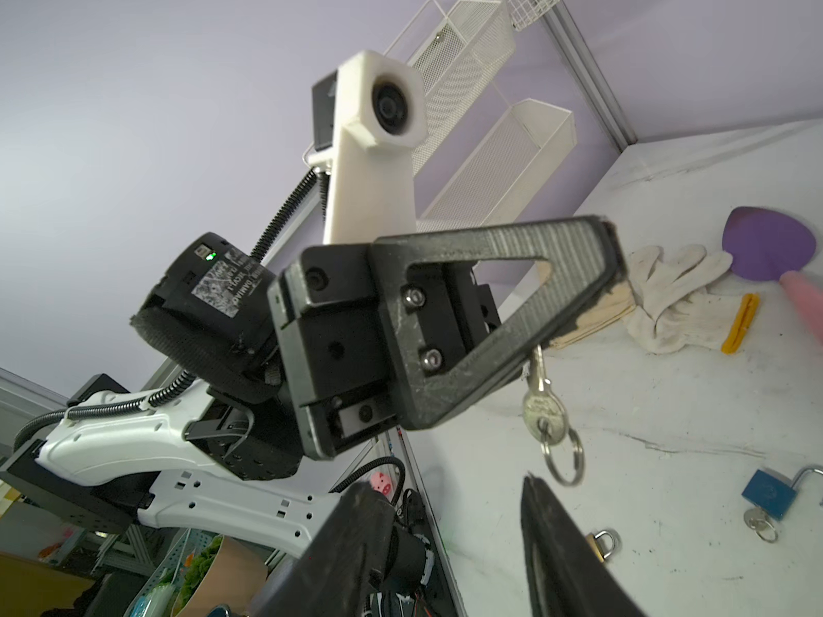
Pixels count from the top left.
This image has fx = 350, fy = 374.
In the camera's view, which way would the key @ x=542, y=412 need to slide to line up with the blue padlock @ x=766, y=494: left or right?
right
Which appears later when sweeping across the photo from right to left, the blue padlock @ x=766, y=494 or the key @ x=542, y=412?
the key
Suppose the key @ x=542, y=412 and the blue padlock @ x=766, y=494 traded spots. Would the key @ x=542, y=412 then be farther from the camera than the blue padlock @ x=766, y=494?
yes
